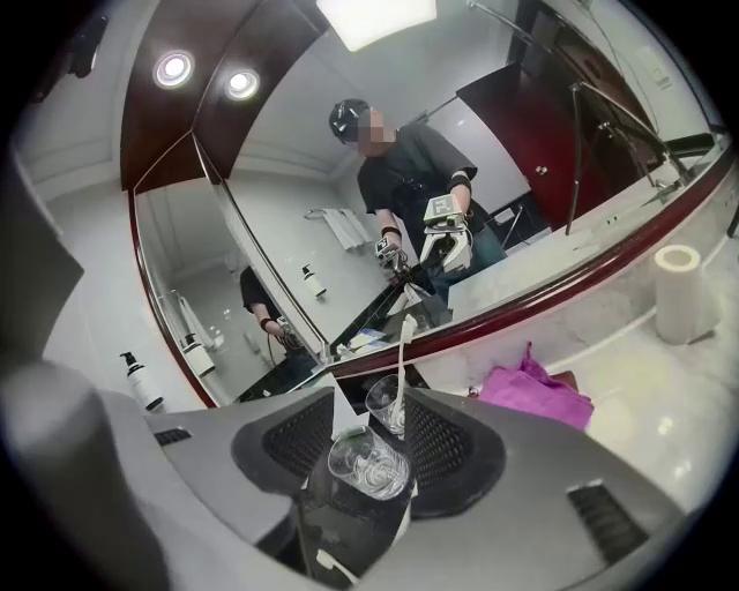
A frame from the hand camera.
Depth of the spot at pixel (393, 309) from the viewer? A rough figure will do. 136 centimeters
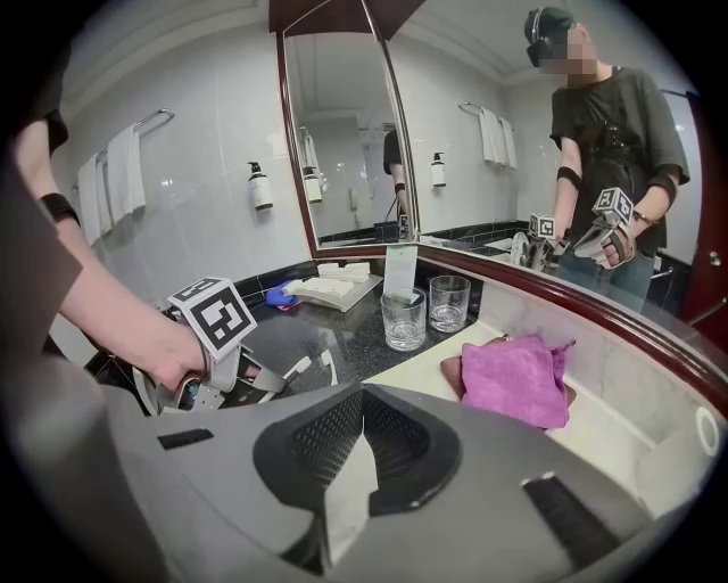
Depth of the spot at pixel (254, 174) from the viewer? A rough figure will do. 42 centimeters
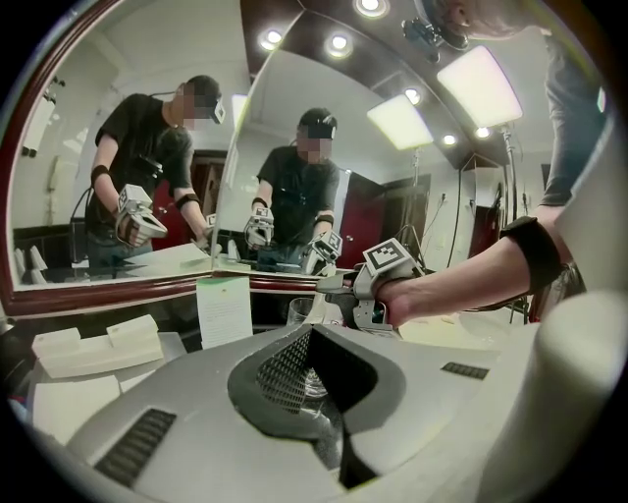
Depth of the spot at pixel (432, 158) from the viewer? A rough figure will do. 123 centimeters
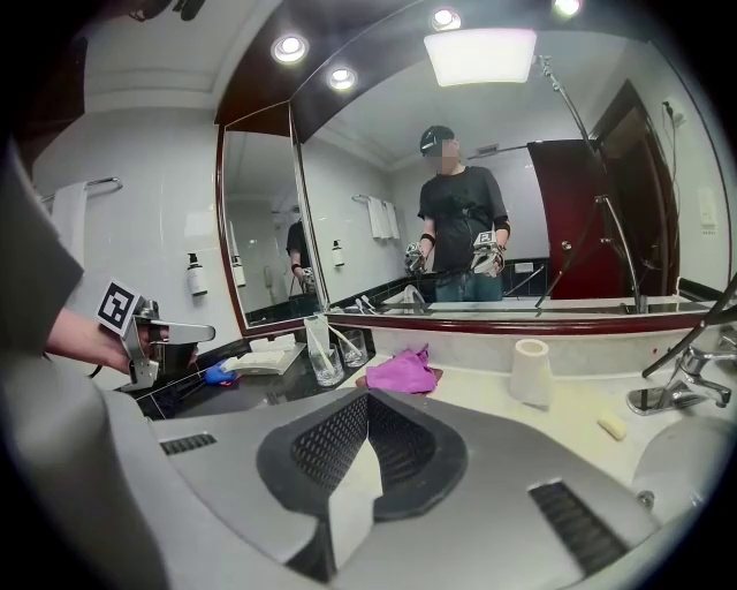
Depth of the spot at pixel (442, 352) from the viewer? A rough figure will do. 40 centimeters
